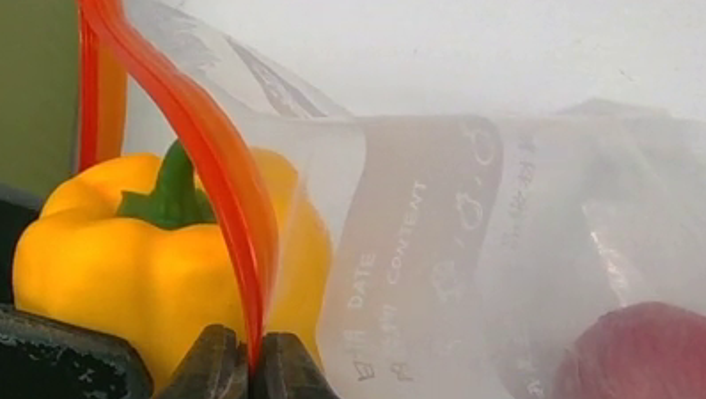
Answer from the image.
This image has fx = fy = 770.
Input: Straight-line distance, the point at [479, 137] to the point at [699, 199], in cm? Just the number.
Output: 10.7
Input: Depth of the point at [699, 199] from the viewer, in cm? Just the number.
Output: 36.3
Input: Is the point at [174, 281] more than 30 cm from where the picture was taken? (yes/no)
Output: no
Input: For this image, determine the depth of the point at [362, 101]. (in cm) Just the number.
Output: 44.9
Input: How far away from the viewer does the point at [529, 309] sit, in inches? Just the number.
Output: 14.5
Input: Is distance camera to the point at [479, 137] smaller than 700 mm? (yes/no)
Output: yes
